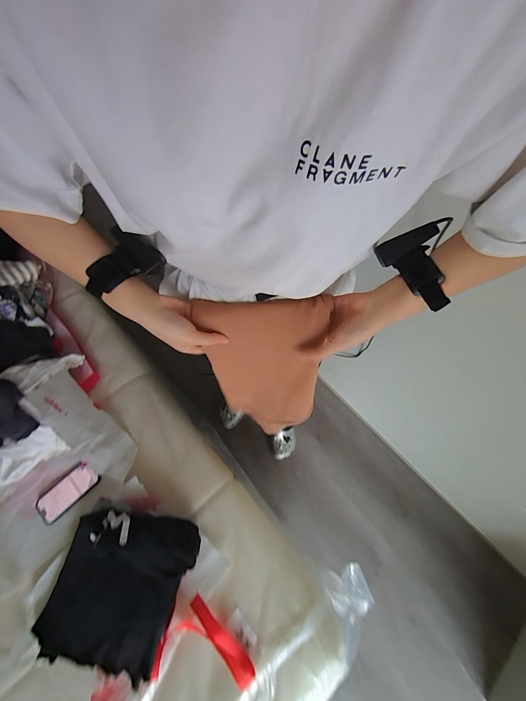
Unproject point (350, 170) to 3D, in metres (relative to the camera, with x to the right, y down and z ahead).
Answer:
(0.056, -0.115, 0.180)

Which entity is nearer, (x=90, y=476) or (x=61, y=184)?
(x=61, y=184)

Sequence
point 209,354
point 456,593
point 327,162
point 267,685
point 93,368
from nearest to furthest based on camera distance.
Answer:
point 327,162, point 209,354, point 267,685, point 93,368, point 456,593

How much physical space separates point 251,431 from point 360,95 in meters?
1.25

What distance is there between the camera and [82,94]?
18.1cm

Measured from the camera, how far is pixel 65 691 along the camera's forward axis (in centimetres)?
56.9

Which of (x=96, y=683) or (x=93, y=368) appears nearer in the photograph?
(x=96, y=683)

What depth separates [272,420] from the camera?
1.781ft

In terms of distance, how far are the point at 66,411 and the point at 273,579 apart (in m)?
0.65

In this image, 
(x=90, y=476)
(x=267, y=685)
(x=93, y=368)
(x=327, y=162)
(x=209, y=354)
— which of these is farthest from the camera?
(x=93, y=368)

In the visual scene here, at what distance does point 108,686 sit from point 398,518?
3.280 ft

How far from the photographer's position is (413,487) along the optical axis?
113.5 centimetres

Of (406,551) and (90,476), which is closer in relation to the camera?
(90,476)

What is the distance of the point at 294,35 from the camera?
142mm

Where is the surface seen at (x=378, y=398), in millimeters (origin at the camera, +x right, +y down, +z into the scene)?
(479, 200, 1174)

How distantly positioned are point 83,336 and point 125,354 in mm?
145

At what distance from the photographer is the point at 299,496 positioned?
1.12 meters

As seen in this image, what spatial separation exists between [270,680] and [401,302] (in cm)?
78.5

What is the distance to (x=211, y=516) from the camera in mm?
703

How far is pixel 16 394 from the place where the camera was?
737 millimetres

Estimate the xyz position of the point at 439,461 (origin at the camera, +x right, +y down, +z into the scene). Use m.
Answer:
(0.633, 0.398, 1.011)

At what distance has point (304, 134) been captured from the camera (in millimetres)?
175

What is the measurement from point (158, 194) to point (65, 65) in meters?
0.08
